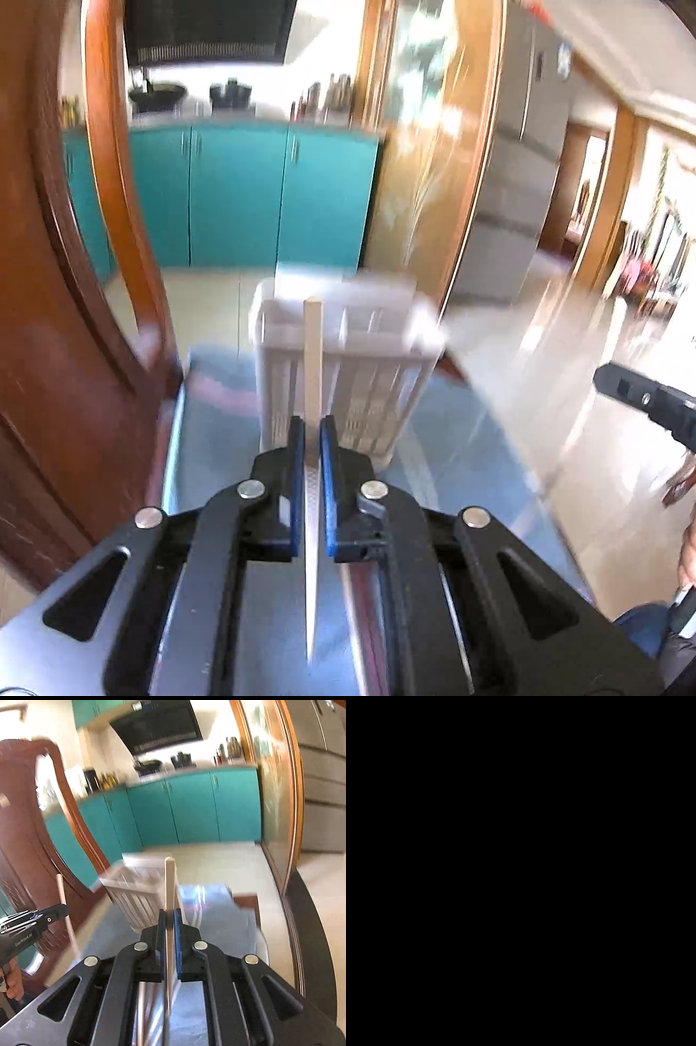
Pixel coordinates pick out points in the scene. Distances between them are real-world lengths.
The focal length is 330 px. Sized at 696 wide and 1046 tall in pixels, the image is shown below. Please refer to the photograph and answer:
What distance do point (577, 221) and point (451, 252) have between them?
4.168 metres

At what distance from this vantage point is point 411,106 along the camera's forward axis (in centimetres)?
108.2

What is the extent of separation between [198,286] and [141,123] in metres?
0.833

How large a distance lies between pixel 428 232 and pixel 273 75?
1328 mm

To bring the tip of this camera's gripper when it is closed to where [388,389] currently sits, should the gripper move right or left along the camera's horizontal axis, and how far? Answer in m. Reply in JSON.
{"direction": "right", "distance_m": 0.046}

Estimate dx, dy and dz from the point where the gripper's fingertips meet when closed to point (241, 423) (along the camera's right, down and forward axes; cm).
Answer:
(-9.7, 4.8, 20.2)

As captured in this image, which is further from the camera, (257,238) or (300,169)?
(257,238)

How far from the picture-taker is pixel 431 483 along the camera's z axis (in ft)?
1.019

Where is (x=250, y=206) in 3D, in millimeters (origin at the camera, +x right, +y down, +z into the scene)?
(-430, -647, 1345)

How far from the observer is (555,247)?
379.3 centimetres

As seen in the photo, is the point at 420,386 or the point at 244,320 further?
the point at 244,320

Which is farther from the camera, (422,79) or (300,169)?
(300,169)

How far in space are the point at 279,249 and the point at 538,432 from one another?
141.2cm

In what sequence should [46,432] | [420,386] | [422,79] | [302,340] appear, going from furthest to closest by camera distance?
[422,79] > [420,386] > [302,340] > [46,432]

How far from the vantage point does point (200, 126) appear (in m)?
1.054

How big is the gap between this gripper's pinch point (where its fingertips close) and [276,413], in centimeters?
14.1

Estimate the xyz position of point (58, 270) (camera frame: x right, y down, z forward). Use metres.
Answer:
(-0.164, -0.045, 0.130)

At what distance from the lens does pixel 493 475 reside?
1.059 ft

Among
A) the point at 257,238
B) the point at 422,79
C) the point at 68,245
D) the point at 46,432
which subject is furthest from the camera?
the point at 257,238

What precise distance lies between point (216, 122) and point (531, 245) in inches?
70.90

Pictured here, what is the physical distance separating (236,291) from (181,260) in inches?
12.89

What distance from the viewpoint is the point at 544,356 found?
5.253 ft

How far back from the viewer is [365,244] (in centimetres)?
163.5

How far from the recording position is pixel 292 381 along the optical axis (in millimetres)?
240

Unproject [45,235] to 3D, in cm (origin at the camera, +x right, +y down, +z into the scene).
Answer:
(-16.4, -6.3, 11.5)

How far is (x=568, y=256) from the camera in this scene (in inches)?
147.41

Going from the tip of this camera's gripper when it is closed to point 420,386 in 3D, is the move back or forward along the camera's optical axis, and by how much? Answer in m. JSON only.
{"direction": "forward", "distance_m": 0.129}
